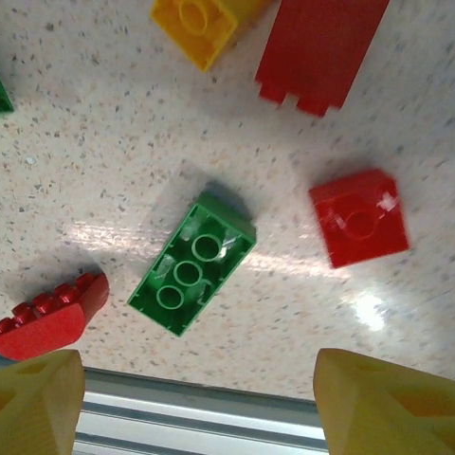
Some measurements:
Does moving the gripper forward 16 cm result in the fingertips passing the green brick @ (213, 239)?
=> Yes
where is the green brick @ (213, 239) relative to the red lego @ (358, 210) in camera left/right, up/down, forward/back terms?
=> 5.6 cm to the left / 1.2 cm down / 2.5 cm forward
